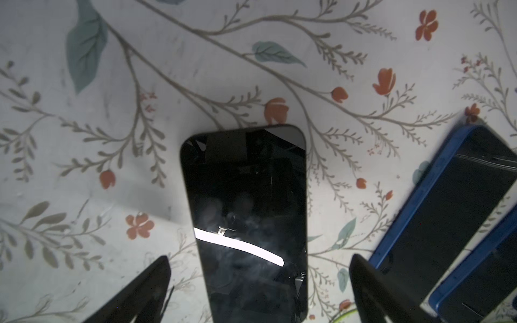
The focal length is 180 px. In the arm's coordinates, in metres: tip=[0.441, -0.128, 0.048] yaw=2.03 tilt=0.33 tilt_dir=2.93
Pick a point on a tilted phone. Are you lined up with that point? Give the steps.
Tilted phone: at (245, 210)
Where the gripper would land: (250, 236)
Offset right in the image ≈ -0.004 m
Offset up in the image ≈ 0.017 m
Image right, in the arm's axes = (cos(yaw), sin(yaw)) = (cos(2.03), sin(2.03)) = (-0.443, 0.896)
Image up, in the arm's axes = (-sin(yaw), cos(yaw)) = (-0.896, -0.443)
Move = offset right × image right + offset up × image up = -0.004 × (-0.443, 0.896) + 0.017 × (-0.896, -0.443) = (-0.013, -0.011) m
Goal = tip + move = (0.441, -0.128) + (-0.013, -0.011) = (0.428, -0.139) m
Length of the move = √((-0.013)² + (-0.011)²) = 0.017 m
Lined up (within 0.02 m)? 0.017 < 0.02, so yes
